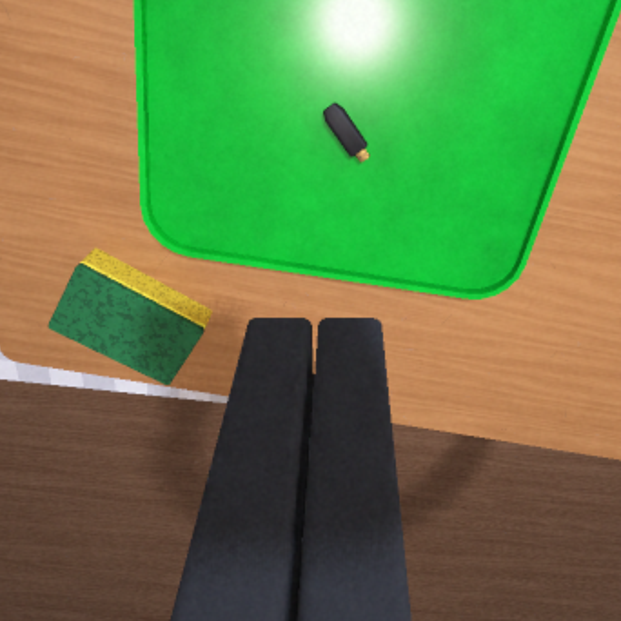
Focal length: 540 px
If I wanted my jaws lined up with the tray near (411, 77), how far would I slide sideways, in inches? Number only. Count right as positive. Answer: 1.8
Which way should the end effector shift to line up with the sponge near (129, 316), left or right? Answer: left
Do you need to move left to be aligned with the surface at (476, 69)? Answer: No.
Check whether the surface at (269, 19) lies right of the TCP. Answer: No.
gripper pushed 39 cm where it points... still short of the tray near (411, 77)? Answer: No.
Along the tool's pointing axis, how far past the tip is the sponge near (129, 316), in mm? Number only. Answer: 240
